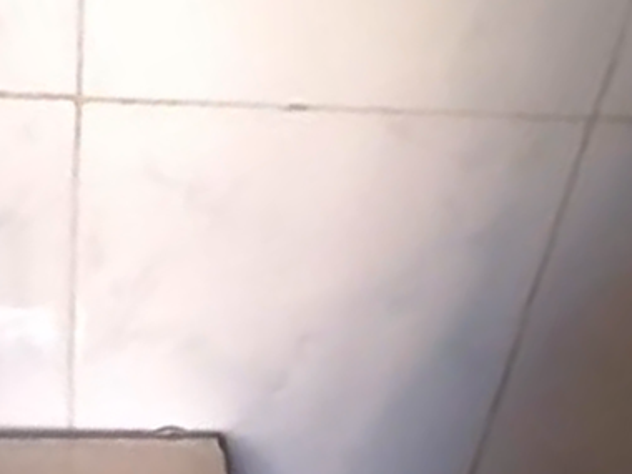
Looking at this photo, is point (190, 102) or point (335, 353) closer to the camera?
point (190, 102)

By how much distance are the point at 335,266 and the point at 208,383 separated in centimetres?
8.6

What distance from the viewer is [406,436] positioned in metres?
0.64

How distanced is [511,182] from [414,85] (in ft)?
0.21

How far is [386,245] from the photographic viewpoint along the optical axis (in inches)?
22.14

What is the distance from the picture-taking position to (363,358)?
60.1 cm

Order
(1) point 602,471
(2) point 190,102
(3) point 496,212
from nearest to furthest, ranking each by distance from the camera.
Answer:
(2) point 190,102 → (3) point 496,212 → (1) point 602,471

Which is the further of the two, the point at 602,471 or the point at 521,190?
the point at 602,471

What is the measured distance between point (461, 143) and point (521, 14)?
59 millimetres

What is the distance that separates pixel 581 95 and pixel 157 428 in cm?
24.4

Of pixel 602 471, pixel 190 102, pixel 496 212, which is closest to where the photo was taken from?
pixel 190 102

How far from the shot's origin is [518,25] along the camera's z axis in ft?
1.64

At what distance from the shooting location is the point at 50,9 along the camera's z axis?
1.556 ft

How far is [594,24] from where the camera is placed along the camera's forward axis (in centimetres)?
50.2

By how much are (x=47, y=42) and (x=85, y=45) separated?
14 millimetres

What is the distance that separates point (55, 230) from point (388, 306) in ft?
0.49

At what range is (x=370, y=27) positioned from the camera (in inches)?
19.51

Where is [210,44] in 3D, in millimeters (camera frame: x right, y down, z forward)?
(-39, -71, 491)

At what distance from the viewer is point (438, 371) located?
0.62 m

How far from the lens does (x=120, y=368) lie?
0.59 m

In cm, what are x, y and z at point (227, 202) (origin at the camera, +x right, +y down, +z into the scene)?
(-3.6, -1.4, 53.8)

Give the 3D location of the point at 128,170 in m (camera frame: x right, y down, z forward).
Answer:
(-0.074, -0.026, 0.522)

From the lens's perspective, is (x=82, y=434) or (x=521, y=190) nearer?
(x=521, y=190)
